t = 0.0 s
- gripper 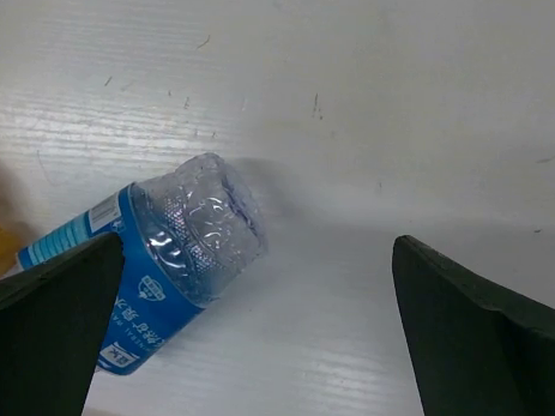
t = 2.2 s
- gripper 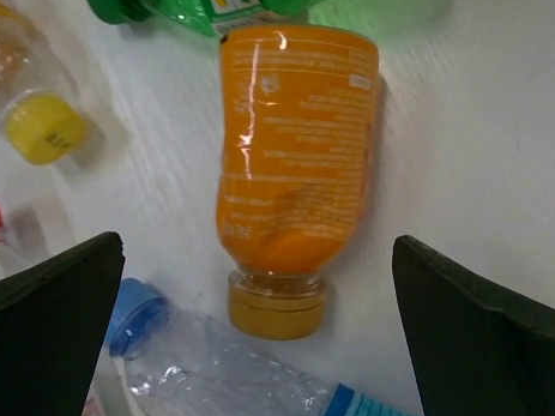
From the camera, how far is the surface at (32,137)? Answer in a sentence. The depth is 21.1 cm.
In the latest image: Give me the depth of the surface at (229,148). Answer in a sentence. It's 16.6 cm away.
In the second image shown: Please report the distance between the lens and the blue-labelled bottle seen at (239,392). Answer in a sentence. The depth is 22.5 cm.
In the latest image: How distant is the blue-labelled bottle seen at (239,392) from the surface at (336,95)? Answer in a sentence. They're about 14.6 cm apart.
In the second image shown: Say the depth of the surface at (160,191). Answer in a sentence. I'd say 23.2 cm.
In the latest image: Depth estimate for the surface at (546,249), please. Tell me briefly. 19.2 cm.
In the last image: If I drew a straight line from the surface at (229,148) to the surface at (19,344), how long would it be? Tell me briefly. Around 9.5 cm.
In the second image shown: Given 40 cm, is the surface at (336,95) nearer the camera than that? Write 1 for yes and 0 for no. 1
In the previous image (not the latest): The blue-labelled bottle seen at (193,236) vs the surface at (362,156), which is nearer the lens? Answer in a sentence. It's the blue-labelled bottle seen at (193,236).
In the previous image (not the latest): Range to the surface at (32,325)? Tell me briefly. Around 9.6 cm.
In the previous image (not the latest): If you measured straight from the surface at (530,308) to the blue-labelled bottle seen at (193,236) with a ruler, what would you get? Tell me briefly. ~14.0 cm
